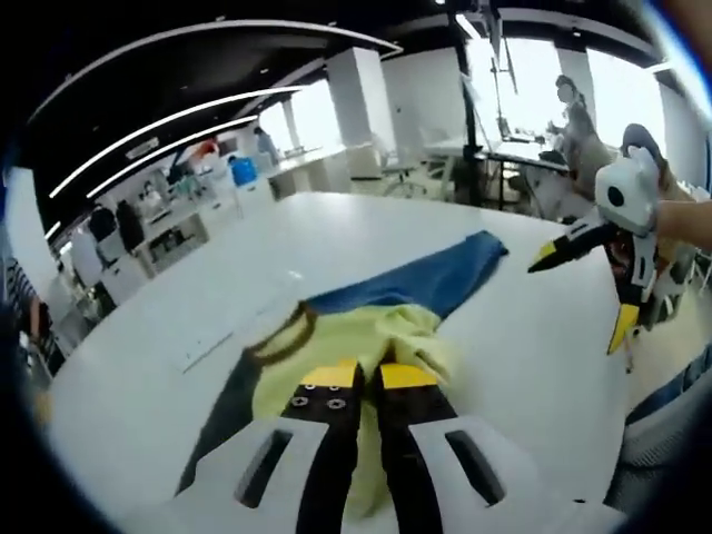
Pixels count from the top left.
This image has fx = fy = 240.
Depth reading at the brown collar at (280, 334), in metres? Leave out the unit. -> 0.321
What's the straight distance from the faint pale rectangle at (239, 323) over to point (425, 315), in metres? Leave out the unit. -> 0.308
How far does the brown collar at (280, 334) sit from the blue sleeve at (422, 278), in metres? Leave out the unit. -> 0.238
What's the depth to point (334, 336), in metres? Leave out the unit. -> 0.304
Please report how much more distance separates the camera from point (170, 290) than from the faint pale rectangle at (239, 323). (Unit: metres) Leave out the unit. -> 0.144
